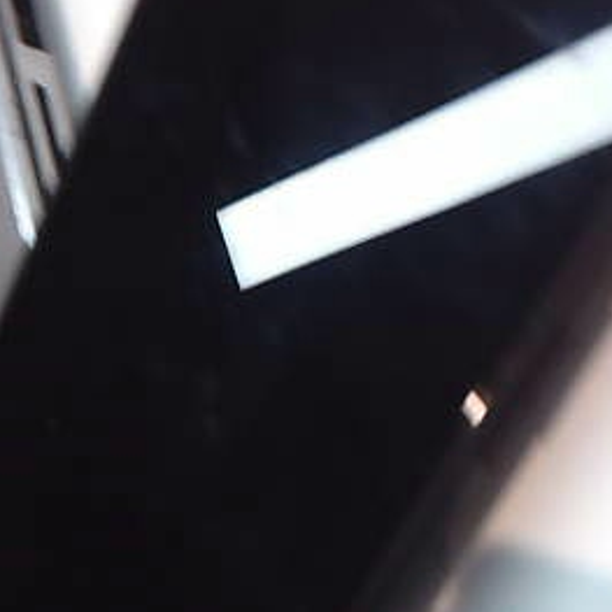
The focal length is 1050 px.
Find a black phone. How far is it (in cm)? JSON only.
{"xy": [394, 131], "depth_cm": 12.5}
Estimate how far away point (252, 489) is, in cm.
14.0
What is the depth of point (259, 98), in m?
0.14
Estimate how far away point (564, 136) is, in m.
0.11
